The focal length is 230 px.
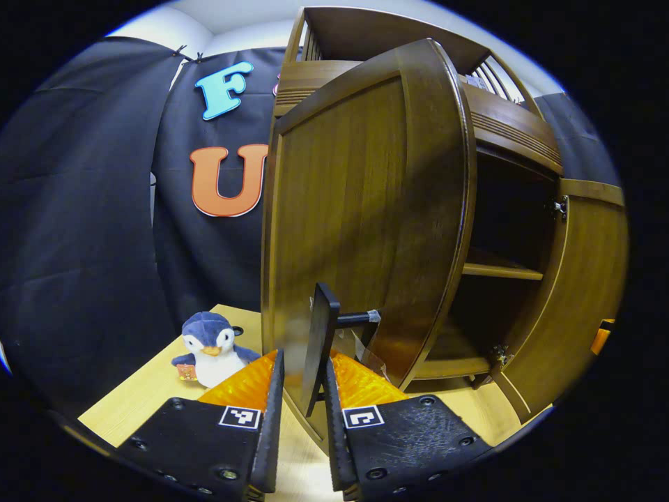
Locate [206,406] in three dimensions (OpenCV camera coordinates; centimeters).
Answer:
(-4.7, 6.9, 5.5)

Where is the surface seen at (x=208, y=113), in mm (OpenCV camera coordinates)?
(-436, -570, 561)

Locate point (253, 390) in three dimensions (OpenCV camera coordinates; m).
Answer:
(-0.035, 0.073, 0.078)

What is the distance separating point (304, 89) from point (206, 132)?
57.9 centimetres

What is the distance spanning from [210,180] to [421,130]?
72.9 centimetres

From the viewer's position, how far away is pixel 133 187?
45.9 centimetres

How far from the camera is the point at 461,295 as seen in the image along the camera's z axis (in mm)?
637

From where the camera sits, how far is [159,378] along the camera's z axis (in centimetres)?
30.9

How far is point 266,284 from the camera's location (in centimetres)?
32.4

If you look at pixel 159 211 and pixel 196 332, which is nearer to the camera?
pixel 196 332

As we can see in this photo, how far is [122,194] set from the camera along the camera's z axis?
16.64 inches

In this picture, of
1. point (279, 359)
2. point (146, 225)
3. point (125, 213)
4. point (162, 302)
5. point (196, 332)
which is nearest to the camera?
point (279, 359)

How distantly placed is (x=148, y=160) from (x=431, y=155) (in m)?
0.81

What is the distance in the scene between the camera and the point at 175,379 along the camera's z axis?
0.33 meters

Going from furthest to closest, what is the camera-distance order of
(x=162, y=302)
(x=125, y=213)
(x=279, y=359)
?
(x=162, y=302), (x=125, y=213), (x=279, y=359)

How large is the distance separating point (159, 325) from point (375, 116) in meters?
0.97

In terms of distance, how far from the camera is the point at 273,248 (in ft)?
0.99

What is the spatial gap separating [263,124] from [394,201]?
71.0cm

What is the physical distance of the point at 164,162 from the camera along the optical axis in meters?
0.55

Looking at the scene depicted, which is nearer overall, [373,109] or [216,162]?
[373,109]

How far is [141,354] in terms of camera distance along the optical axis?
0.52 m

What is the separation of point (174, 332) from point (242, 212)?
655 millimetres
